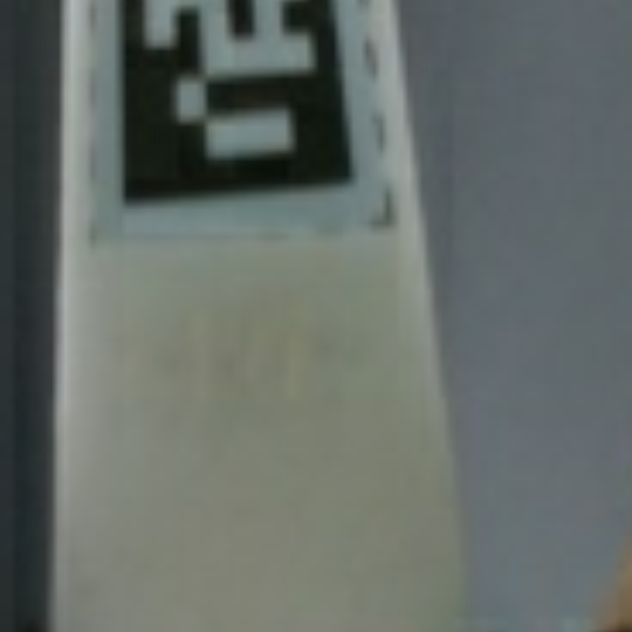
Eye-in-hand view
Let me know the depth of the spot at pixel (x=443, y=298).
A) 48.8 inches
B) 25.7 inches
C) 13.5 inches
C)
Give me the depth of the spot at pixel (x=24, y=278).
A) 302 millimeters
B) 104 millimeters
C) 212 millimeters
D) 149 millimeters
A)
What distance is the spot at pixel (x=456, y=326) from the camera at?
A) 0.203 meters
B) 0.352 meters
B)
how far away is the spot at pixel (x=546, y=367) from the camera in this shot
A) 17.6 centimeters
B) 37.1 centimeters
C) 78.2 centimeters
B)
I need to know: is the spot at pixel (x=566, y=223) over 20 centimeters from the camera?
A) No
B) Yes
B)
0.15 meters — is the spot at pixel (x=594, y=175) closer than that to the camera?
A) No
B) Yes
A)
